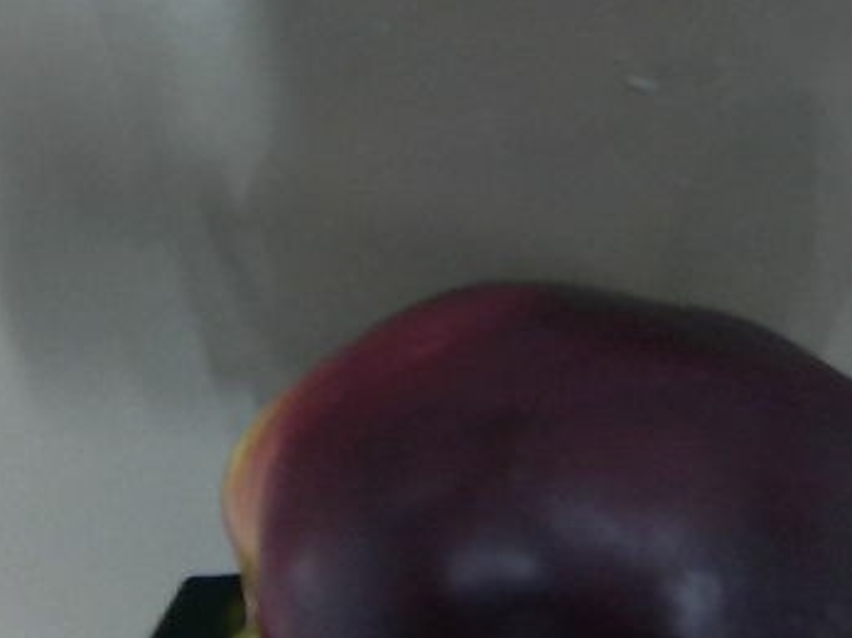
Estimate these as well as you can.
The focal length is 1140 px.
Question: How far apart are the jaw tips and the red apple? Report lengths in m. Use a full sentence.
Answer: The straight-line distance between the gripper tips and the red apple is 0.042 m.

